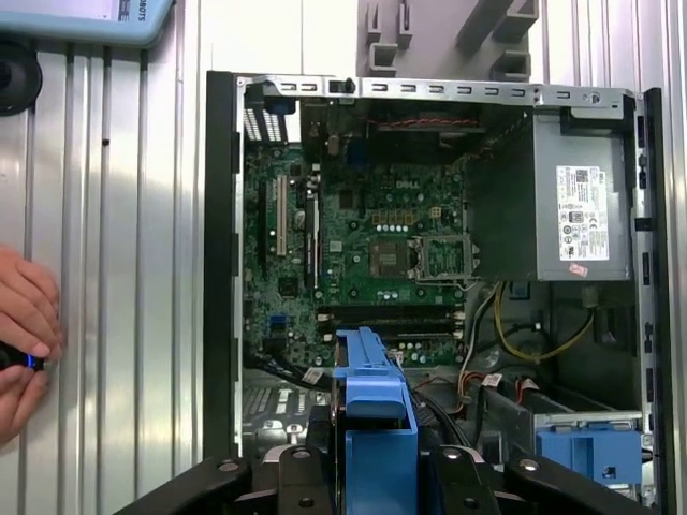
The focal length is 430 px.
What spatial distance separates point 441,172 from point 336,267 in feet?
0.532

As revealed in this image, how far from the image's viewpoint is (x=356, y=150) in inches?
17.97

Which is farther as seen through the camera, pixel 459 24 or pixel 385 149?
pixel 459 24

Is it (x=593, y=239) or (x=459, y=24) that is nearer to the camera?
(x=593, y=239)

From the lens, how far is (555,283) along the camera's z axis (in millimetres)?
488

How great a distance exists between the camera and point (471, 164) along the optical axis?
479 mm

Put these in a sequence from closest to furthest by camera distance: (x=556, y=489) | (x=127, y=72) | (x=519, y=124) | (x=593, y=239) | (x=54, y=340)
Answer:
(x=556, y=489)
(x=593, y=239)
(x=519, y=124)
(x=54, y=340)
(x=127, y=72)

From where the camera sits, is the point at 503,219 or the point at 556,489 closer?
the point at 556,489

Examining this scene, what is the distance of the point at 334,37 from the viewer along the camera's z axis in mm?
500

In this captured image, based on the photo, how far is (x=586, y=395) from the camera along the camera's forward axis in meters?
0.426

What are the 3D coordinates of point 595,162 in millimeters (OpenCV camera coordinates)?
(209, -84, 348)

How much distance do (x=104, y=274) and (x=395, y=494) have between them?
0.445 meters

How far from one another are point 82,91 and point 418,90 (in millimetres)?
387

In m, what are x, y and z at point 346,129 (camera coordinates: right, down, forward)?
(0.004, -0.134, 0.424)

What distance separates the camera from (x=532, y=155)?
1.138ft

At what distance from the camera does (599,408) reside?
360 millimetres

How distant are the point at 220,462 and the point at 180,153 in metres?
0.437

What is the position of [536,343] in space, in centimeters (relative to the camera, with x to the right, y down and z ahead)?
(22.5, 9.3, 49.1)

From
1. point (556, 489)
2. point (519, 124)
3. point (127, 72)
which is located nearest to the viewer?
point (556, 489)

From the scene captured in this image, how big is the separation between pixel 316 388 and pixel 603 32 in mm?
553

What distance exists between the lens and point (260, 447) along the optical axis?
0.312 meters

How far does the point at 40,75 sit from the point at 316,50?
0.310 m

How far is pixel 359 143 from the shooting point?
44.7cm
